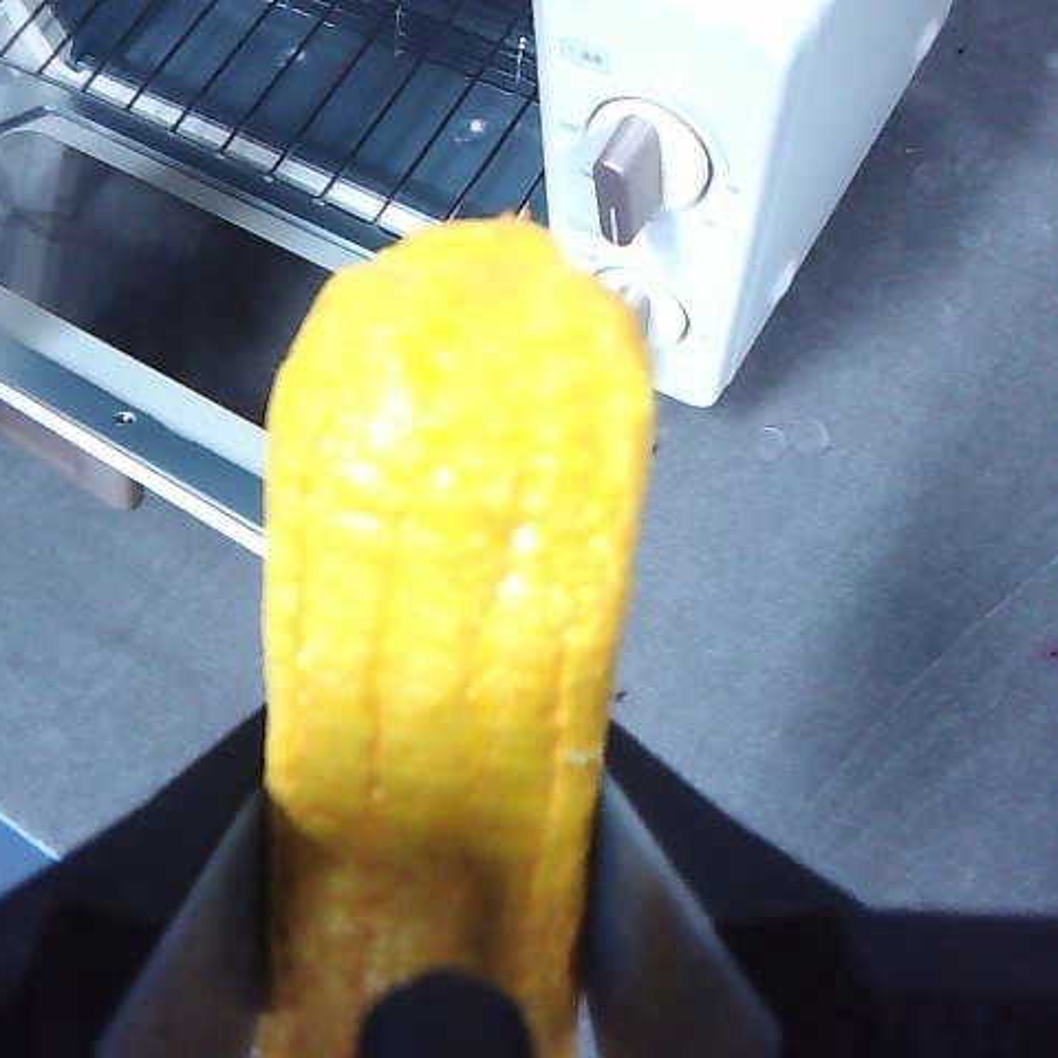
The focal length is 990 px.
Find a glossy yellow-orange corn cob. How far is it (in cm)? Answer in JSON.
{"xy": [452, 642], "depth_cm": 8.9}
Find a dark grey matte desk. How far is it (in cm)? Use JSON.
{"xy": [898, 571], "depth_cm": 37.2}
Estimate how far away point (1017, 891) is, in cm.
33.0
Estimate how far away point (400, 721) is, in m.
0.09
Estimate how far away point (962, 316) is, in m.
0.40
